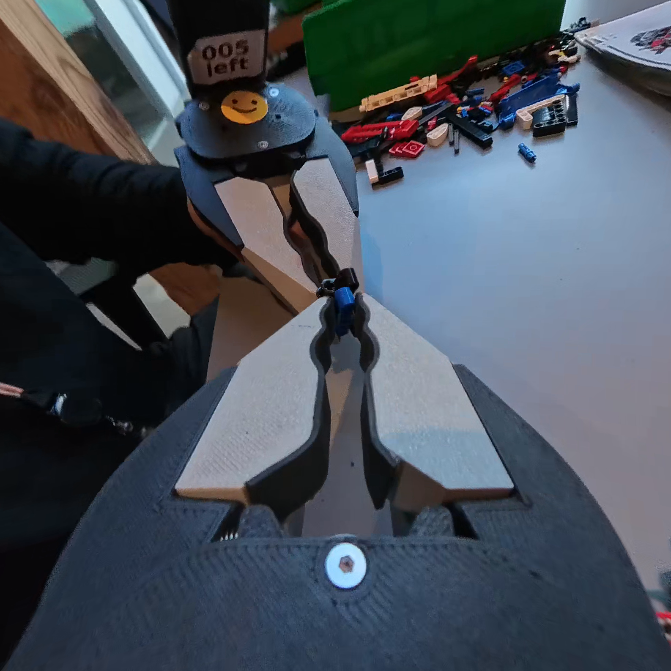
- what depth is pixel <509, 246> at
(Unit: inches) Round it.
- Roughly 9 inches from the viewpoint.
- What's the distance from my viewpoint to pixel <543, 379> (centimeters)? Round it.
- 17 centimeters.
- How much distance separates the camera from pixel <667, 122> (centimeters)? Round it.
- 24 centimeters, roughly.
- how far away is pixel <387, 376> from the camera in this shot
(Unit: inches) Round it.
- 4 inches or so.
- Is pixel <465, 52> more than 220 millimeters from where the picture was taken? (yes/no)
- Yes.
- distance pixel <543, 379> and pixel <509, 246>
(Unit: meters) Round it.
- Best guess: 0.10 meters.
